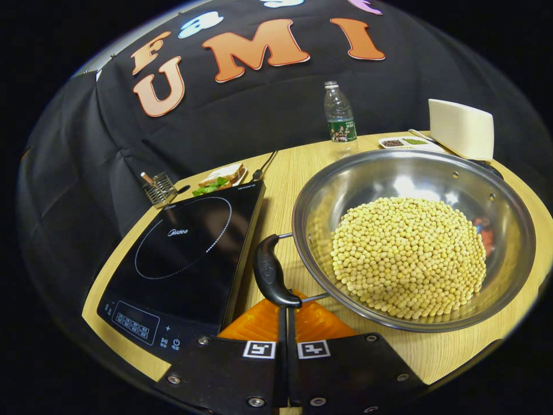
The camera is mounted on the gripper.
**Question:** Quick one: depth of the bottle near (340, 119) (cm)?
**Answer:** About 34 cm.

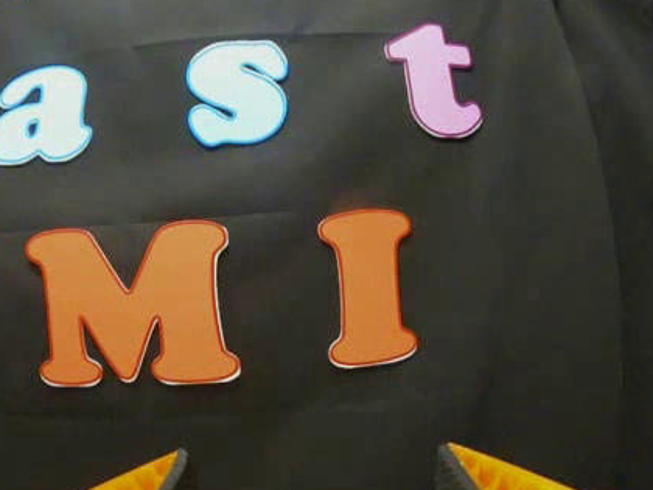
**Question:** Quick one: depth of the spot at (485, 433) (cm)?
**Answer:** About 86 cm.

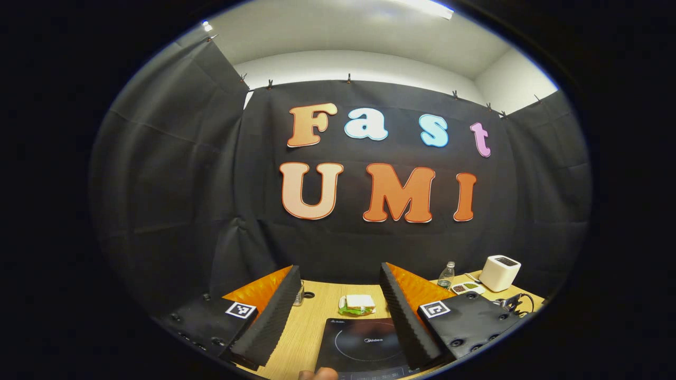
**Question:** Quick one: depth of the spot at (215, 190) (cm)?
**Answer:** About 60 cm.

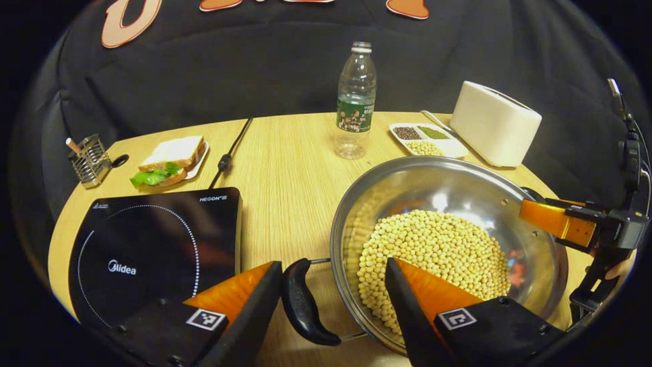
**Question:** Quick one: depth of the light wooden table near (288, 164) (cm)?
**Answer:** About 36 cm.

